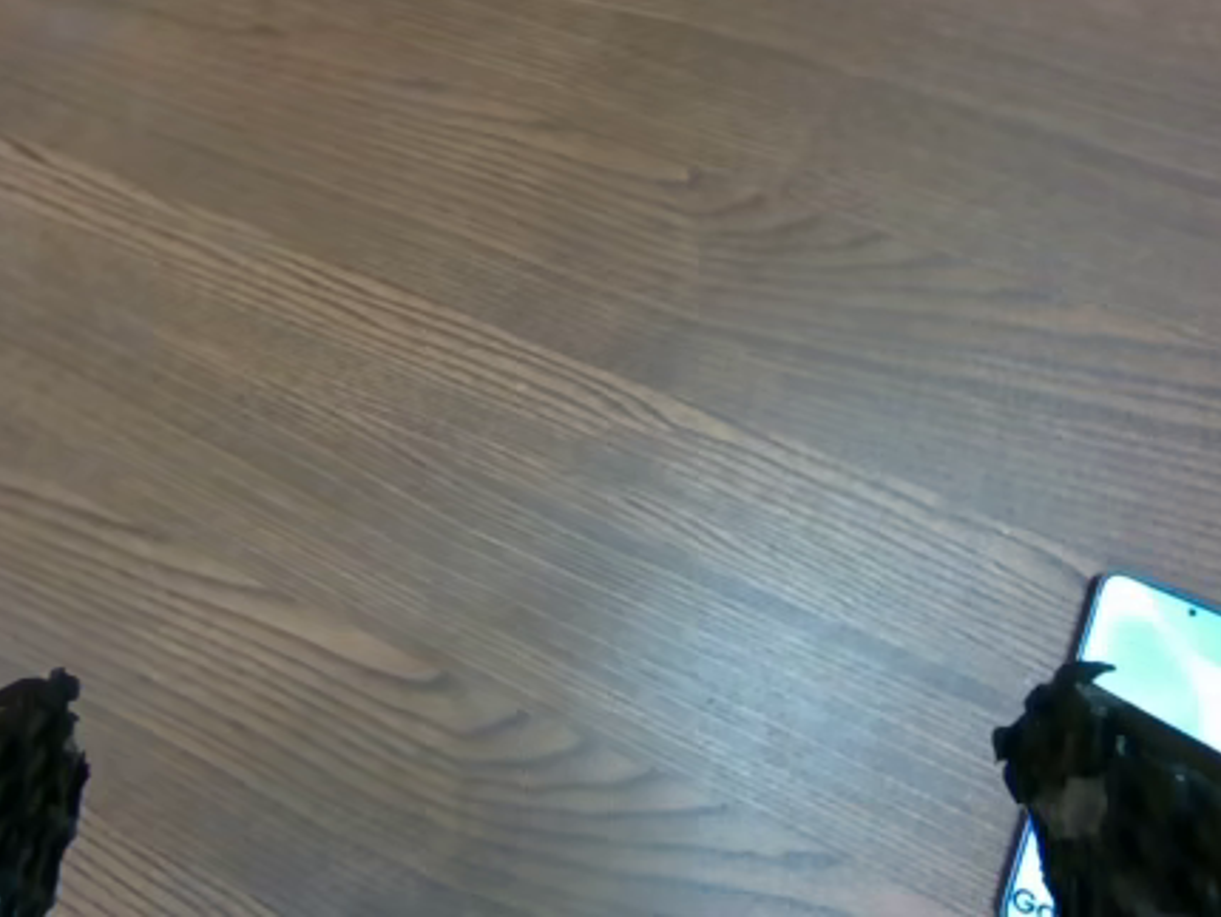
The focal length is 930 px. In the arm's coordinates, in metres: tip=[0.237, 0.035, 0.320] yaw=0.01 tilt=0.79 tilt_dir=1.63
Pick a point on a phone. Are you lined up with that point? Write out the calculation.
Phone: at (1194, 660)
Where the gripper would land, going straight down: (554, 725)
Gap right in the picture ≈ 0.273 m
Gap up in the picture ≈ 0.026 m
Picture right, in the arm's axes = (cos(yaw), sin(yaw)) = (cos(0.01), sin(0.01)) = (1.000, 0.010)
Picture up, in the arm's axes = (-sin(yaw), cos(yaw)) = (-0.010, 1.000)
Move = gap right · picture right + gap up · picture up = 0.273 · (1.000, 0.010) + 0.026 · (-0.010, 1.000) = (0.273, 0.029) m
Goal = tip + move = (0.237, 0.035) + (0.273, 0.029) = (0.510, 0.064) m
Length of the move = √(0.273² + 0.029²) = 0.275 m
Lined up (within 0.02 m)? 0.275 ≥ 0.02, so no
